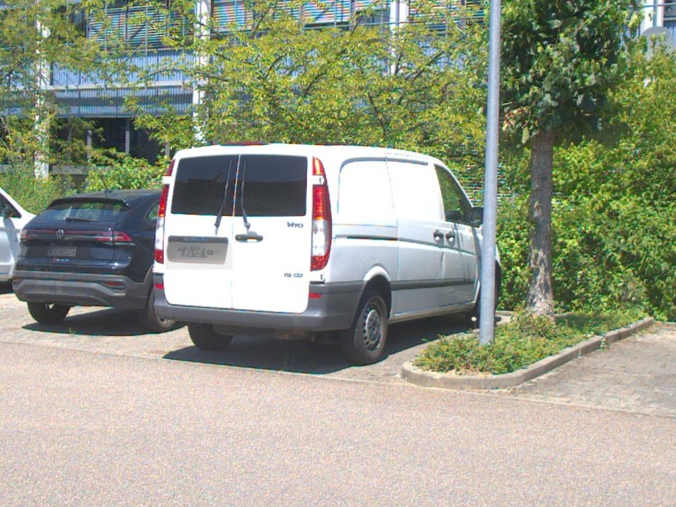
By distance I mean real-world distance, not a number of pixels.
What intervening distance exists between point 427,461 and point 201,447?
1371 millimetres

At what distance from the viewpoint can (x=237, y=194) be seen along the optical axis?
359 inches

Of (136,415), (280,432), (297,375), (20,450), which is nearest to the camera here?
(20,450)

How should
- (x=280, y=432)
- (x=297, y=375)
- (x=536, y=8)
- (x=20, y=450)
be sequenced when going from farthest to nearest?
1. (x=536, y=8)
2. (x=297, y=375)
3. (x=280, y=432)
4. (x=20, y=450)

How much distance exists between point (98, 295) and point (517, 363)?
4.48 metres

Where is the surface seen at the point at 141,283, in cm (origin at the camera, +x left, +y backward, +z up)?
(206, -1110, -31)

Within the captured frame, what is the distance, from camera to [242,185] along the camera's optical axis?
9.00 metres

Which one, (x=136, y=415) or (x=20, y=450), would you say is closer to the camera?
(x=20, y=450)

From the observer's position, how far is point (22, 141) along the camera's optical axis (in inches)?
872

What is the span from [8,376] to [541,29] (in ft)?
19.0

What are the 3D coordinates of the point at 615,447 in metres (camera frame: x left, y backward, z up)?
(-1.67, -6.72, -1.12)

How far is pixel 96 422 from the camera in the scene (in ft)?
23.5

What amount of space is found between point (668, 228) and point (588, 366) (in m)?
4.16

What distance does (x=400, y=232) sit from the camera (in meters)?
10.0

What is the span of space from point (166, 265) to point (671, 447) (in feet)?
15.3

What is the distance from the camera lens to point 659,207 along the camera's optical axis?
14.7 meters

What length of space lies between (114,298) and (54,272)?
29.0 inches

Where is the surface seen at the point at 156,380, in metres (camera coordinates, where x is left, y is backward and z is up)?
(1.49, -8.74, -1.00)

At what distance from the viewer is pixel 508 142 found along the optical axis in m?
10.5

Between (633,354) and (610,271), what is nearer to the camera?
(633,354)

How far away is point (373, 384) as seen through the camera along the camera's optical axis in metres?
8.63

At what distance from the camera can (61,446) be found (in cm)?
647

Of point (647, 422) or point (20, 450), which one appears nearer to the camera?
point (20, 450)
